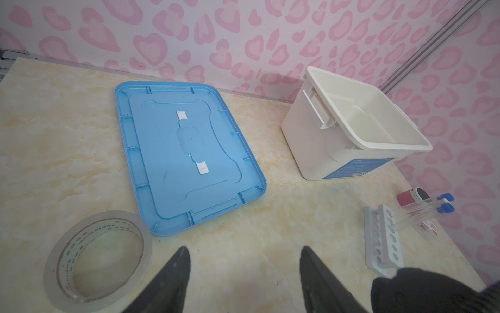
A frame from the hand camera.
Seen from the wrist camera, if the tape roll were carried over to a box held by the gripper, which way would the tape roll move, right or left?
Right.
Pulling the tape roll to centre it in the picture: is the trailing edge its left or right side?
Left.
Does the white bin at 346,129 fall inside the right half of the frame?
Yes.
